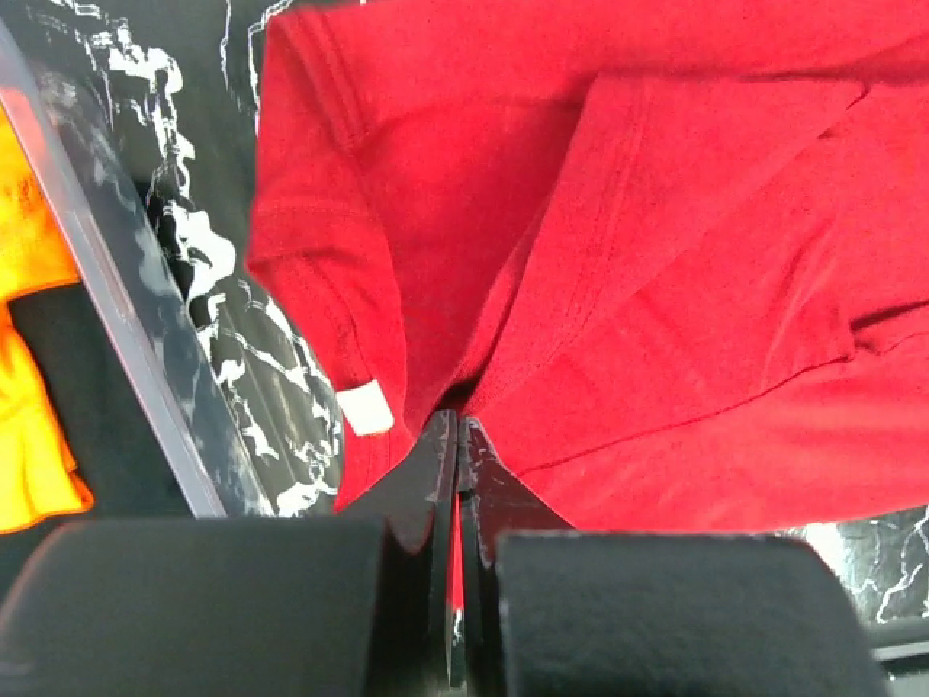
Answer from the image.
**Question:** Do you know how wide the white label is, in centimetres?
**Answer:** ~2.2cm.

